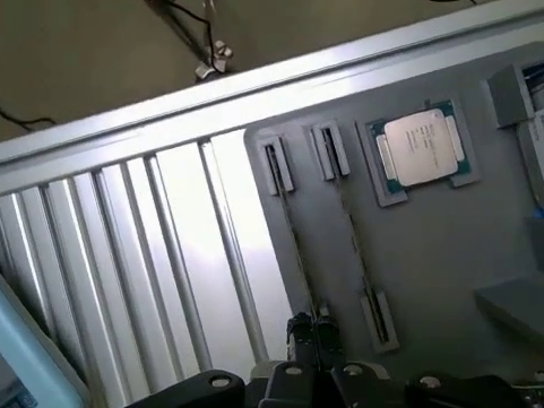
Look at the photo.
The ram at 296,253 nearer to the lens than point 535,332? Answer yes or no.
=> no
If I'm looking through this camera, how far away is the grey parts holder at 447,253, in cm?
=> 28 centimetres
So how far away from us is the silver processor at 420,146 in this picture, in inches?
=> 11 inches
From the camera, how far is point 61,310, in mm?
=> 311 millimetres
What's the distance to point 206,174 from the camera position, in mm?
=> 304 millimetres
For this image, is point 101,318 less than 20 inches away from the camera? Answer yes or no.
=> yes
